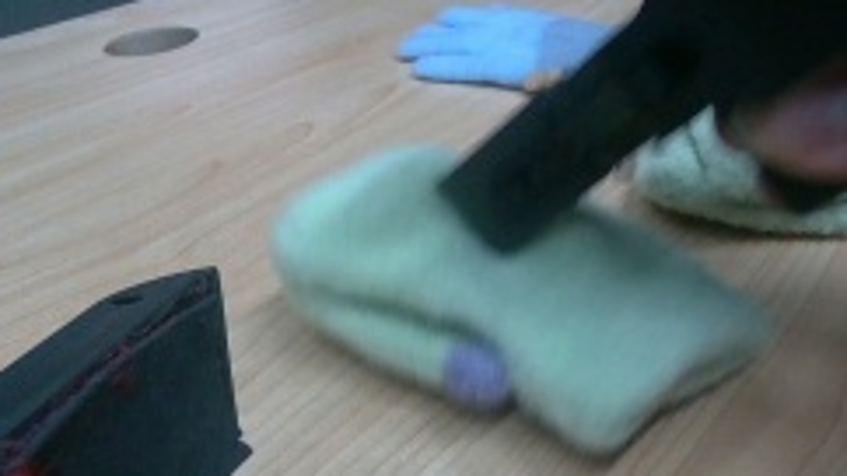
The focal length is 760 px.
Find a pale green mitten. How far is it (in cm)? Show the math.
Pixel: (551, 309)
Edges: (283, 210), (716, 381)
Span in the image = sqrt((716 - 283)^2 + (381 - 210)^2) = 466 px
Actual span: about 11.3 cm
Depth = focal length * actual span / span in the image = 760 * 11.3 / 466 = 18.4 cm
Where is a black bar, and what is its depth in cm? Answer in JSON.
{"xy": [568, 145], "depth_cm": 14.4}
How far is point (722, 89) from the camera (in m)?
0.113
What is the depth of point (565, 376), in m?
0.162
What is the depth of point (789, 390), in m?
0.182
